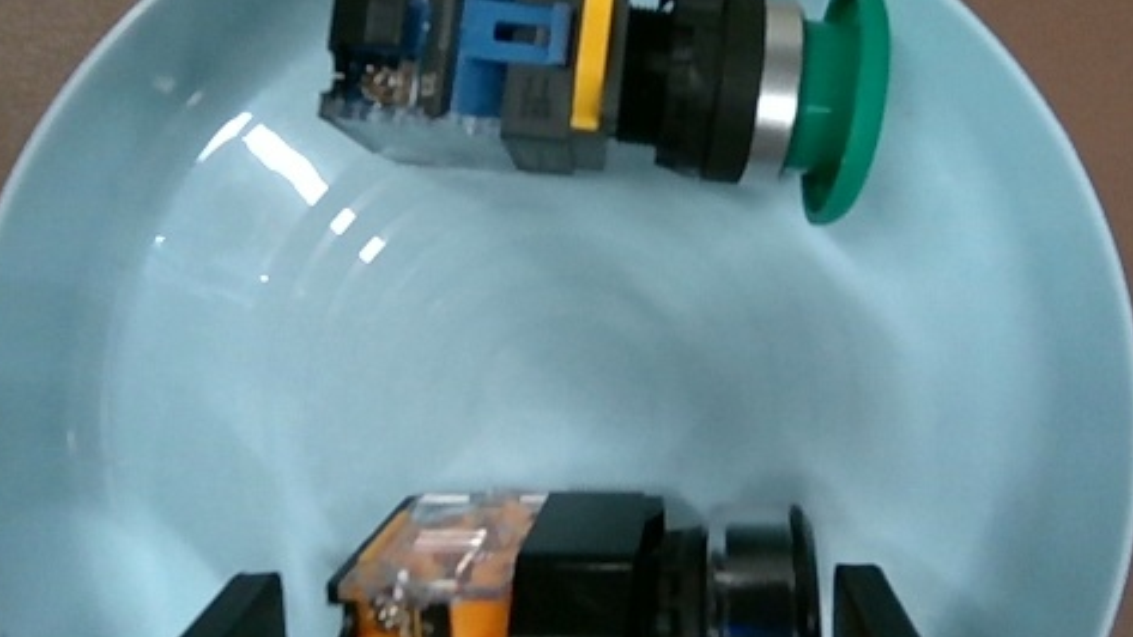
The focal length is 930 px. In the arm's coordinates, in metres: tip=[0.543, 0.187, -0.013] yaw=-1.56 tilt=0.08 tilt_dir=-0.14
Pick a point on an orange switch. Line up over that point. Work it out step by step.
Orange switch: pixel (568, 635)
Spot straight below the gripper: (564, 588)
Offset right in the image: about 0.003 m
Offset up in the image: about 0.011 m, after correcting for the viewing angle (in raw pixels, the point is below the landing spot)
Image right, in the arm's axes = (cos(yaw), sin(yaw)) = (cos(-1.56), sin(-1.56)) = (0.011, -1.000)
Image up, in the arm's axes = (-sin(yaw), cos(yaw)) = (1.000, 0.011)
Move = offset right * image right + offset up * image up = 0.003 * (0.011, -1.000) + 0.011 * (1.000, 0.011) = (0.011, -0.003) m
New position = tip + move = (0.543, 0.187) + (0.011, -0.003) = (0.554, 0.184) m
Length of the move = sqrt(0.011^2 + (-0.003)^2) = 0.011 m
Lined up before moving (within 0.02 m)? 0.011 < 0.02, so yes
